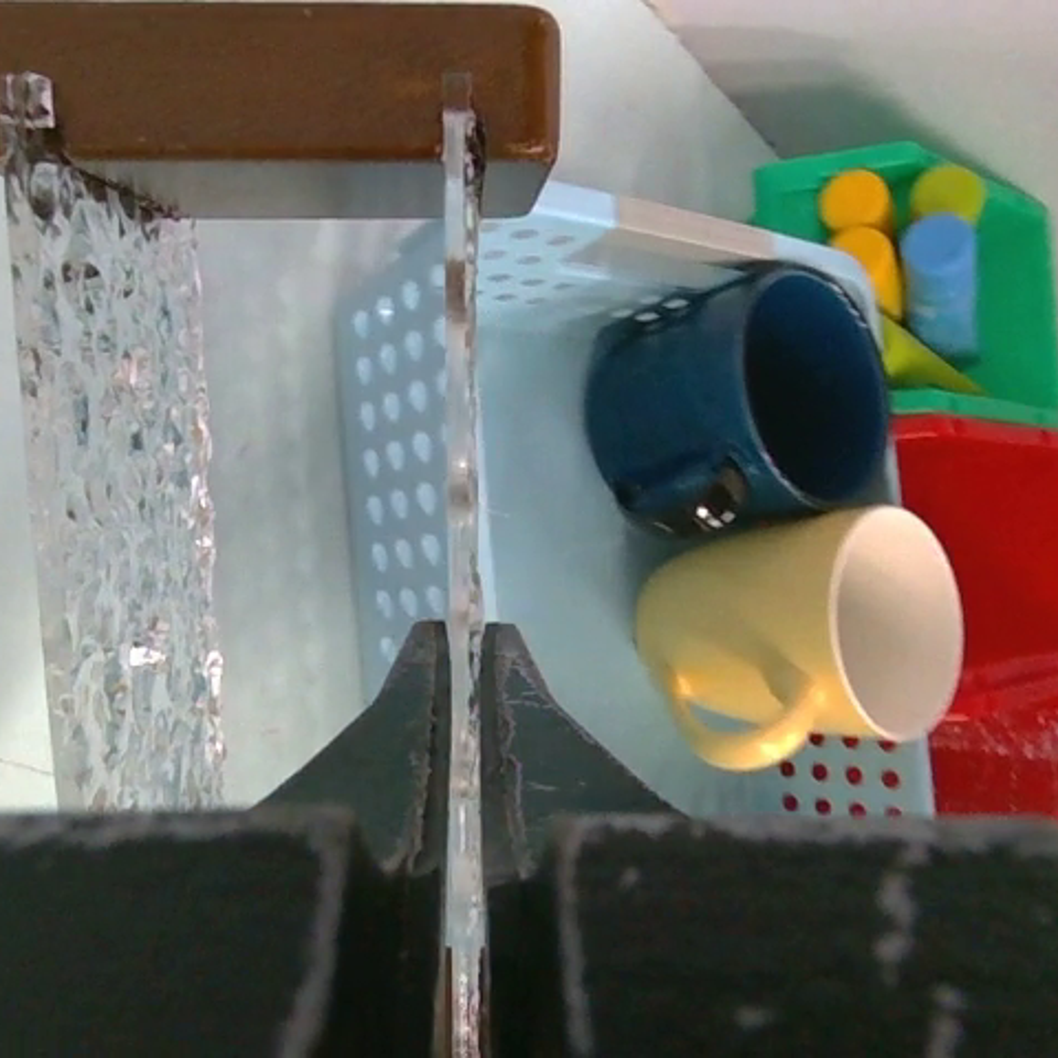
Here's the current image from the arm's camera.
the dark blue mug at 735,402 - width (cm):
11.6
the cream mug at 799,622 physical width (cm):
7.2
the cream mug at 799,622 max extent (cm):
11.7
